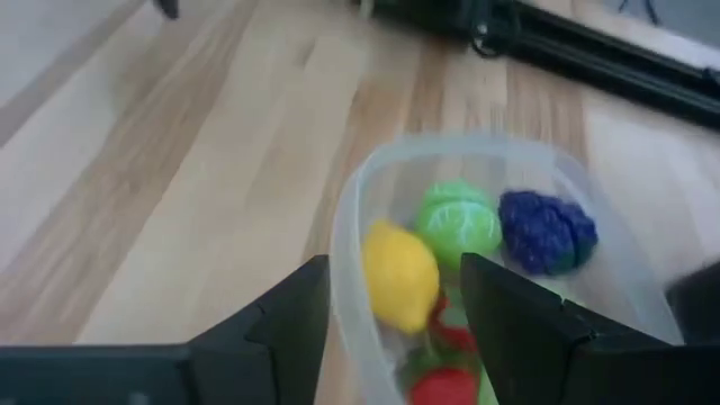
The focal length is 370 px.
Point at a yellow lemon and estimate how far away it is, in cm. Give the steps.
Location: (398, 259)
Edge pixels: (380, 320), (414, 235)
Span in pixels = √((414 − 380)² + (320 − 235)²) = 92 px
Real span ≈ 4.4 cm
Distance from the camera = focal length × real span ÷ span in pixels = 370 × 4.4 ÷ 92 = 17.7 cm
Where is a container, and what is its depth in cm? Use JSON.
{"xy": [501, 163], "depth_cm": 28.5}
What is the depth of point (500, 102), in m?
0.321
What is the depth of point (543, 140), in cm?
31.1
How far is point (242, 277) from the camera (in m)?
0.198
